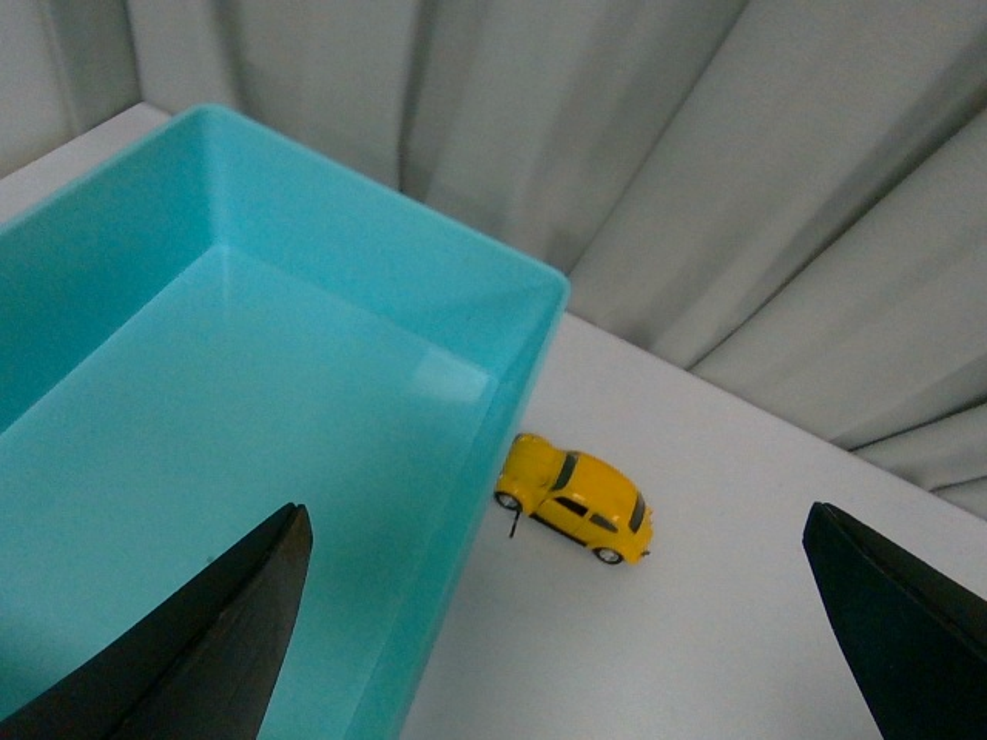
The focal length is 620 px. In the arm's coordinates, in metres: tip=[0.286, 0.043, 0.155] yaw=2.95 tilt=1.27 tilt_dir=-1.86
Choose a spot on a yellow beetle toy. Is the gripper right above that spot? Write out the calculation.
Yellow beetle toy: pixel (576, 497)
Going straight down, the gripper lands: below the picture
Error right in the picture ≈ 0.107 m
Error up in the picture ≈ 0.134 m
Picture right, in the arm's axes = (cos(yaw), sin(yaw)) = (cos(2.95), sin(2.95)) = (-0.982, 0.190)
Picture up, in the arm's axes = (-sin(yaw), cos(yaw)) = (-0.190, -0.982)
Move = error right · picture right + error up · picture up = 0.107 · (-0.982, 0.190) + 0.134 · (-0.190, -0.982) = (-0.131, -0.111) m
Goal = tip + move = (0.286, 0.043) + (-0.131, -0.111) = (0.155, -0.068) m
Distance to move = √((-0.131)² + (-0.111)²) = 0.172 m
Lined up (within 0.02 m)? 0.172 ≥ 0.02, so no
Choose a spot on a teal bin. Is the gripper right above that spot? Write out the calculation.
Teal bin: pixel (232, 447)
Going straight down, the gripper lands: below the picture
Error right in the picture ≈ -0.085 m
Error up in the picture ≈ 0.148 m
Picture right, in the arm's axes = (cos(yaw), sin(yaw)) = (cos(2.95), sin(2.95)) = (-0.982, 0.190)
Picture up, in the arm's axes = (-sin(yaw), cos(yaw)) = (-0.190, -0.982)
Move = error right · picture right + error up · picture up = -0.085 · (-0.982, 0.190) + 0.148 · (-0.190, -0.982) = (0.055, -0.161) m
Goal = tip + move = (0.286, 0.043) + (0.055, -0.161) = (0.341, -0.118) m
Distance to move = √(0.055² + (-0.161)²) = 0.170 m
Lined up (within 0.02 m)? 0.170 ≥ 0.02, so no
